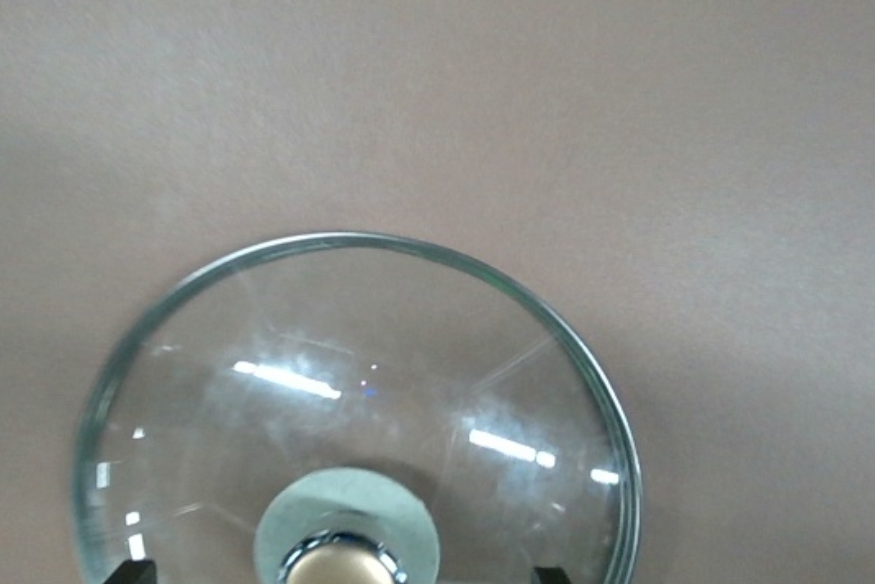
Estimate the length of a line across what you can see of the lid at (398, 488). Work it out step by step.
Physical span: about 24.3 cm
Edges: (74, 488), (638, 488)
Span in pixels = 638 - 74 = 564 px
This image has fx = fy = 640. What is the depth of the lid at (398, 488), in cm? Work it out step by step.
Distance = focal length * physical span / span in pixels = 640 * 24.3 / 564 = 27.6 cm
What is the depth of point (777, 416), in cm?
26.0
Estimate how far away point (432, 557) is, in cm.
24.1
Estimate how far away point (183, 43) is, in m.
0.24
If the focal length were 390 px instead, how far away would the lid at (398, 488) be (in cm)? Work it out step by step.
Distance = focal length * physical span / span in pixels = 390 * 24.3 / 564 = 16.8 cm
